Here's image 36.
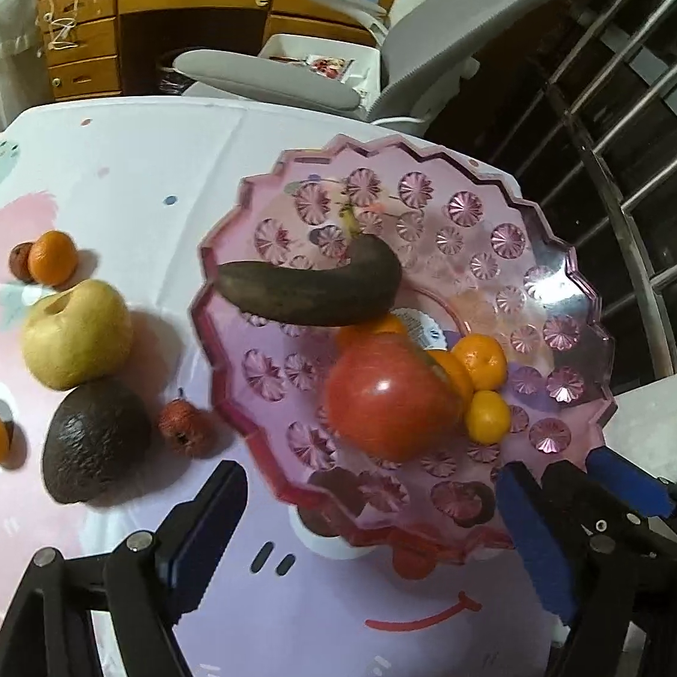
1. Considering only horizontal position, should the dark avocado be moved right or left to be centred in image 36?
right
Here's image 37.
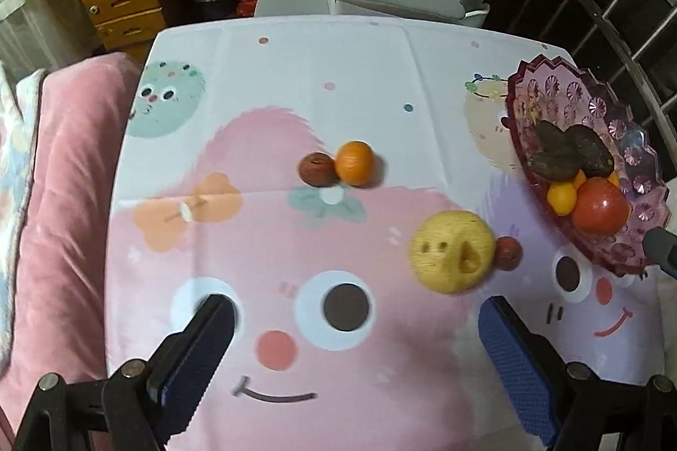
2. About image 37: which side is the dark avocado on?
right
